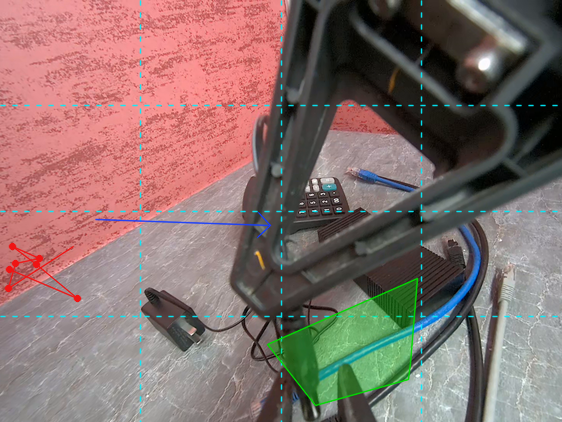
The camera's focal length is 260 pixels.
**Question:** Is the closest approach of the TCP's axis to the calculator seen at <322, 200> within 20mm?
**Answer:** no

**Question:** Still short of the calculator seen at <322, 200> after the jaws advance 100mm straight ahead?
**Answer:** yes

